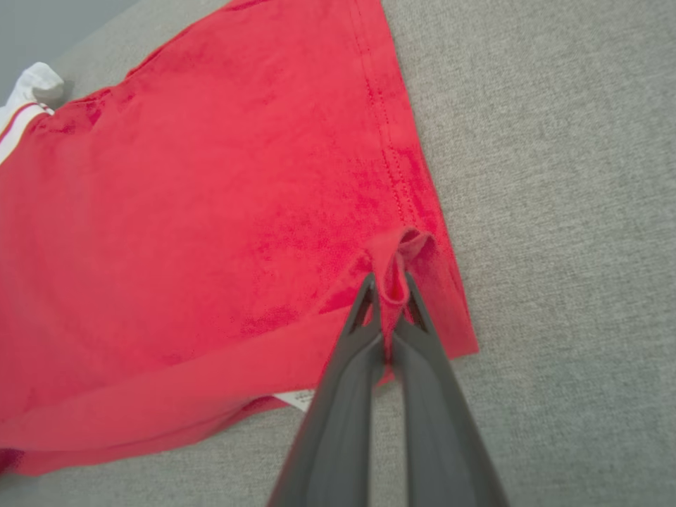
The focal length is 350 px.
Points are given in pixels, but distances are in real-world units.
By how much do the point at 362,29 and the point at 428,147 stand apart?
8.0 centimetres

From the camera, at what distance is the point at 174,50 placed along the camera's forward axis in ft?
0.75

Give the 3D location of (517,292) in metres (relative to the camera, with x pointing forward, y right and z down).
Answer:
(0.129, 0.070, 0.015)

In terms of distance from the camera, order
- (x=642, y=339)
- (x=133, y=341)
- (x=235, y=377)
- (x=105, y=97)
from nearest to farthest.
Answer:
(x=642, y=339)
(x=235, y=377)
(x=133, y=341)
(x=105, y=97)

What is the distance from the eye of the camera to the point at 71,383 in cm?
21.1

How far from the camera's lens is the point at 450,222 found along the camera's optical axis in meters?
0.14

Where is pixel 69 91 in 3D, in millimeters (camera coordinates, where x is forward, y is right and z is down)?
(318, -234, -141)

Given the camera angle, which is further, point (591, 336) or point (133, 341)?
point (133, 341)

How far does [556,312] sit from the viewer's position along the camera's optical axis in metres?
0.12

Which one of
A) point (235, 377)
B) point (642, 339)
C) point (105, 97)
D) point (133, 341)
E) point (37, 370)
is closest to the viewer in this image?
point (642, 339)

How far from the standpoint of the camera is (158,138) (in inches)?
8.85

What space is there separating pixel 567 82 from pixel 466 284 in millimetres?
97

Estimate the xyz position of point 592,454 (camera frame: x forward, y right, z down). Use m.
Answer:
(0.113, 0.090, 0.072)

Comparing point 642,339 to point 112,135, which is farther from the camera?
point 112,135

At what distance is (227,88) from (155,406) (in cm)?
17.6

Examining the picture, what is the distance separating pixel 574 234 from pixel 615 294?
2.6 centimetres

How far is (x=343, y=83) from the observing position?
0.587 feet

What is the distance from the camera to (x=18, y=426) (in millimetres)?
211

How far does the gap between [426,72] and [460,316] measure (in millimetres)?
118

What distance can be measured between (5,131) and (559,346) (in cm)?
40.7

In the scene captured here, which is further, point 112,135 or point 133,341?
point 112,135

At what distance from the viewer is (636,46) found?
0.422 ft

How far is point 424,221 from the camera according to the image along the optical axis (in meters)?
0.15
